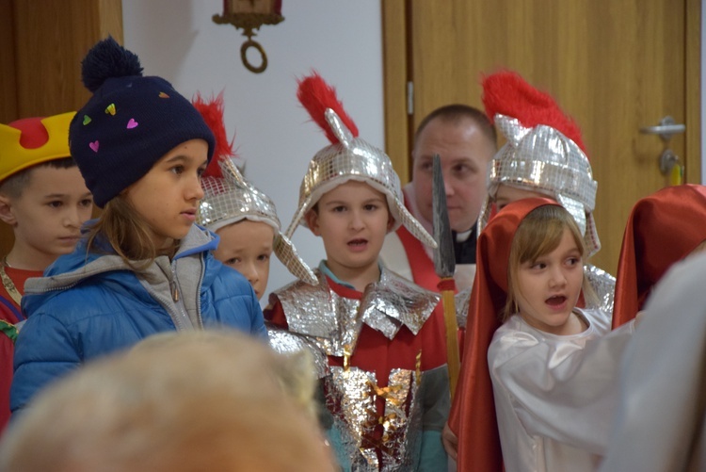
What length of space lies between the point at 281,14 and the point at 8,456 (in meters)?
5.99

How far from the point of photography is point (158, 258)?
3.46m

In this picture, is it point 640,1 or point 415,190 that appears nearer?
point 415,190

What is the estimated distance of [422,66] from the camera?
24.5 ft

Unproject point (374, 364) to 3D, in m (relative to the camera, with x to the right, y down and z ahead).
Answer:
(0.05, 0.29, 4.48)

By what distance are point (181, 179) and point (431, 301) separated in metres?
1.30

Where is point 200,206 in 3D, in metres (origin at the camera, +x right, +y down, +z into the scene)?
(-0.35, -0.07, 4.55)

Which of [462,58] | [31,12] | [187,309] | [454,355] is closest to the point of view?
[187,309]

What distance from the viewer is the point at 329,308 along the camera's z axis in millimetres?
4582

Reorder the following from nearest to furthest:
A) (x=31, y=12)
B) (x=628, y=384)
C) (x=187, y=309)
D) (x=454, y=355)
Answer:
(x=628, y=384), (x=187, y=309), (x=454, y=355), (x=31, y=12)

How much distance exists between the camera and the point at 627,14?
27.6ft

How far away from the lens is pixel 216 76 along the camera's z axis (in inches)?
267

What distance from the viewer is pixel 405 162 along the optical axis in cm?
745

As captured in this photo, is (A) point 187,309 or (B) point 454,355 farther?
(B) point 454,355

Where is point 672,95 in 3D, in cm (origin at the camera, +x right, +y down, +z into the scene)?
(142, -62, 871)

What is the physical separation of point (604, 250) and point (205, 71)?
2.35m

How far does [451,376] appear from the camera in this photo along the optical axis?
4.50 m

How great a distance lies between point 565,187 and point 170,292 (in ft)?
5.84

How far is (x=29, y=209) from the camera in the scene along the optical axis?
14.6 feet

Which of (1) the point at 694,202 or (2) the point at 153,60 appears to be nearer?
(1) the point at 694,202

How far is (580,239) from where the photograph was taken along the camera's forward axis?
4.20 m

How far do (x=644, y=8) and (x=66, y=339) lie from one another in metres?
5.70

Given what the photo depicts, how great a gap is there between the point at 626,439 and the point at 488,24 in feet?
21.6
